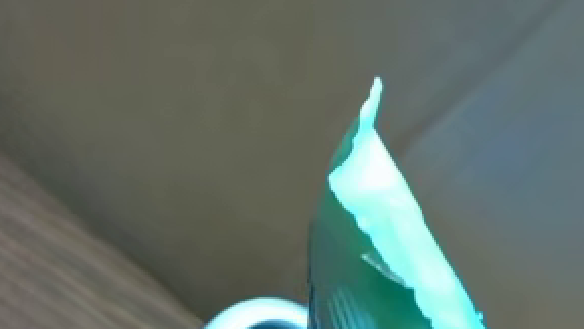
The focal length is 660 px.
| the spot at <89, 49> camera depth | 286 mm |
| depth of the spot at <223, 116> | 271 mm |
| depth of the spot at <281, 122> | 260 mm |
